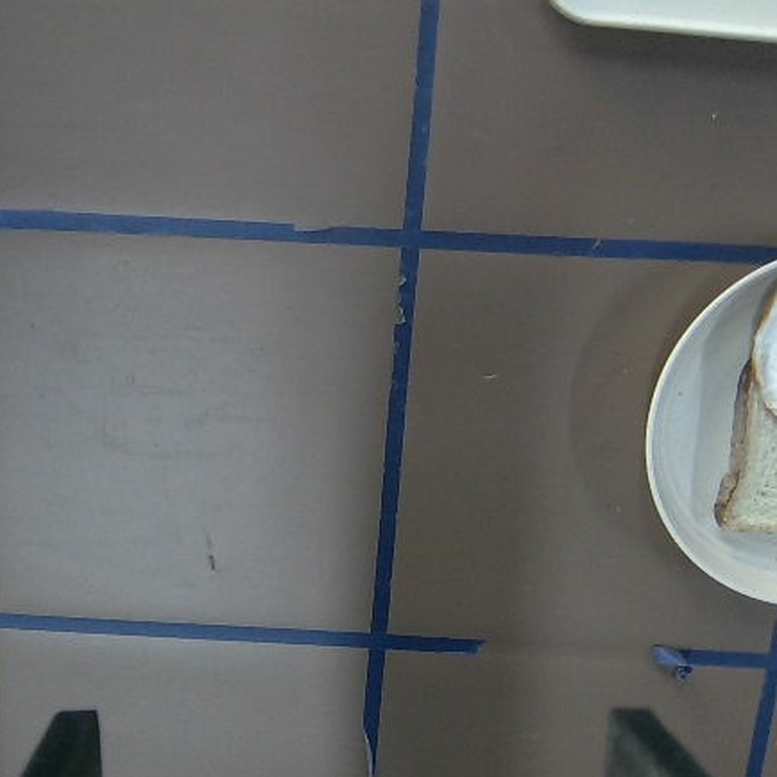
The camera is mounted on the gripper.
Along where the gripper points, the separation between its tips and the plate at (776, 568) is thirteen inches.
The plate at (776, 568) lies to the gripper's right.
